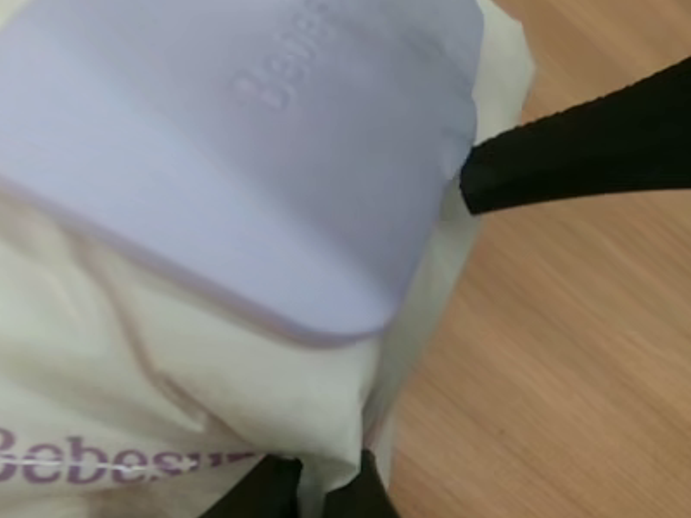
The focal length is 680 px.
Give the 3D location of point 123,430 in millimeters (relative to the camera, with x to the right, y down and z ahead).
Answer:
(-34, 26, 103)

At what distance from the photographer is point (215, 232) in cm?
9.5

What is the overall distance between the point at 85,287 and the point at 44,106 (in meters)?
0.03

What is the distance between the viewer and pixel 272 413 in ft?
0.32

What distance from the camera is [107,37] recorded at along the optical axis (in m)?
0.10

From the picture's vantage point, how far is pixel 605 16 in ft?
1.25

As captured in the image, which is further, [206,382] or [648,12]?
[648,12]

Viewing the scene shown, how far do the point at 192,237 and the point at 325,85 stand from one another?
38mm

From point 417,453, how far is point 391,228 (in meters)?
0.10

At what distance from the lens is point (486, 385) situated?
20.7cm

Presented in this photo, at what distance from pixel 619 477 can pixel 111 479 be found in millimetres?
169

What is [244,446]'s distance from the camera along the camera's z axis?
4.15 inches

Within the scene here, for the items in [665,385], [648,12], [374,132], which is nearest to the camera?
[374,132]

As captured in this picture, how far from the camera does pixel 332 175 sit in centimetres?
10.7

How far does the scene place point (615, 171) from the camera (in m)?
0.11

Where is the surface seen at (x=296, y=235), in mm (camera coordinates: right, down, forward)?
(-7, -3, 99)

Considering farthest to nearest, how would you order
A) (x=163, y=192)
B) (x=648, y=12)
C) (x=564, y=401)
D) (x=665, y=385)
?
(x=648, y=12), (x=665, y=385), (x=564, y=401), (x=163, y=192)

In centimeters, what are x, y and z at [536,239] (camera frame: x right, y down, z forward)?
(7.3, -0.8, 25.4)

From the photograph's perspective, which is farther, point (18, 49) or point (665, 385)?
point (665, 385)

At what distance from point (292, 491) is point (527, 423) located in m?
0.13

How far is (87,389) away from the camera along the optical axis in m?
0.10

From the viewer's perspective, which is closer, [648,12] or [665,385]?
[665,385]

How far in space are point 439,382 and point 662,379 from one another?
103 mm
